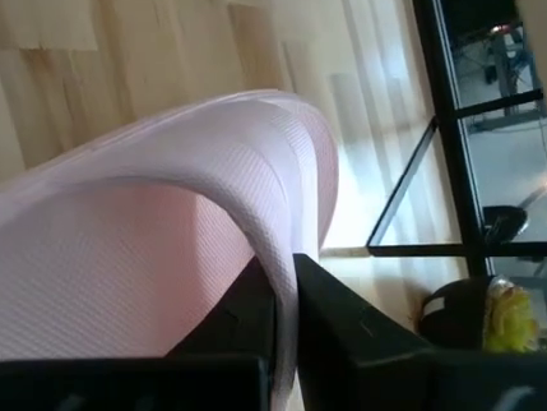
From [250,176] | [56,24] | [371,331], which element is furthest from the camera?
[56,24]

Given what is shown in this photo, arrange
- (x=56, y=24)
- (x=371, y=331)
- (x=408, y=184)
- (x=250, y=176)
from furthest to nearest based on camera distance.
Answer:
(x=408, y=184) > (x=56, y=24) > (x=250, y=176) > (x=371, y=331)

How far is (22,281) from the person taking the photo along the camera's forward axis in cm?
12.1

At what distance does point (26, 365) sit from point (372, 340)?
48mm

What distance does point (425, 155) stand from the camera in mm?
422

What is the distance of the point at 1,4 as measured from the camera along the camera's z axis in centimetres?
15.2

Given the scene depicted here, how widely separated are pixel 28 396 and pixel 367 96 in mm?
350

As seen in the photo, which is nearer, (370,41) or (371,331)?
(371,331)

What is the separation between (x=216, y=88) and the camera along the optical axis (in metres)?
0.23

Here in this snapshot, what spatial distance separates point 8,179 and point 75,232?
0.04 m

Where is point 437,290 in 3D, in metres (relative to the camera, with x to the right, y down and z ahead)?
(0.149, 0.077, 0.387)

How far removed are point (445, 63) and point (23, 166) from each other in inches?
16.59

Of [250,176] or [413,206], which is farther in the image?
[413,206]

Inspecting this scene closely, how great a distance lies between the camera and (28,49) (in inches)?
6.23

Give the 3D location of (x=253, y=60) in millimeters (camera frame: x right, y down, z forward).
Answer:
(-13, -89, 253)

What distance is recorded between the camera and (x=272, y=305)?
77 millimetres

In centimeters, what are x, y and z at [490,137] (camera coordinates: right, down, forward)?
(160.5, -50.8, 316.0)

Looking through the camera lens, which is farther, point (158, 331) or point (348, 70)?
point (348, 70)

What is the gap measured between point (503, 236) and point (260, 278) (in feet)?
1.46

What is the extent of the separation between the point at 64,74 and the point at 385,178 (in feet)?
0.88

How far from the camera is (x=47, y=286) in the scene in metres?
0.12

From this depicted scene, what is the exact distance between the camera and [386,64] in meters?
0.38

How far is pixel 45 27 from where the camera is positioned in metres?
0.16
